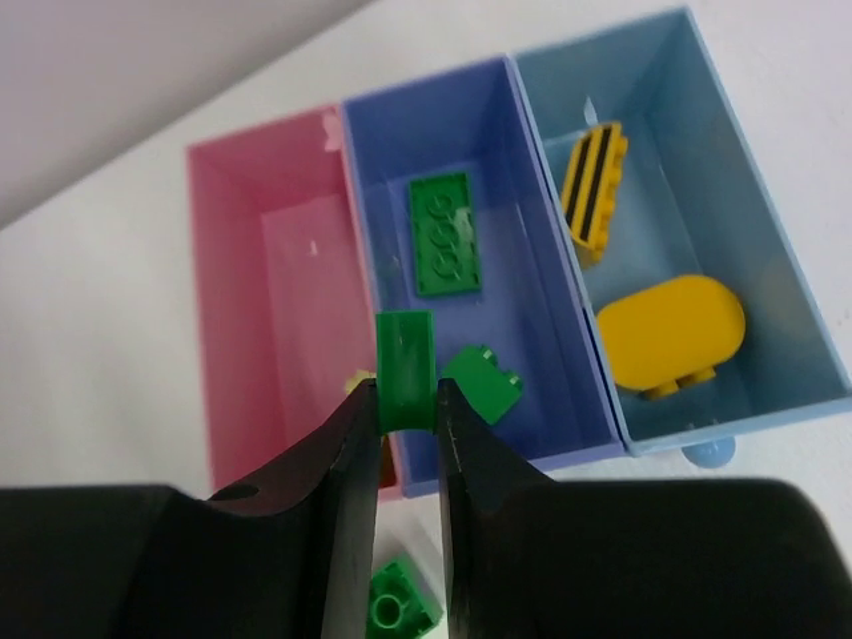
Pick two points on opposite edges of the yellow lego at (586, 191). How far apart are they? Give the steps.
Physical size ≈ 2.4 cm
Opposite edges: (564, 187), (615, 198)
Apparent size = √((615 − 564)² + (198 − 187)²) = 52 px
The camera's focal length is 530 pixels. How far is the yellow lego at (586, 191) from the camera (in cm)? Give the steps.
Distance = focal length × physical size ÷ apparent size = 530 × 2.4 ÷ 52 = 24.5 cm
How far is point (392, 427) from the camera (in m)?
0.135
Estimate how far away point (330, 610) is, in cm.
7.2
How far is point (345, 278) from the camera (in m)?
0.281
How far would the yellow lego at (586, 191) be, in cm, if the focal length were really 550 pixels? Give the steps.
Distance = focal length × physical size ÷ apparent size = 550 × 2.4 ÷ 52 = 25.4 cm
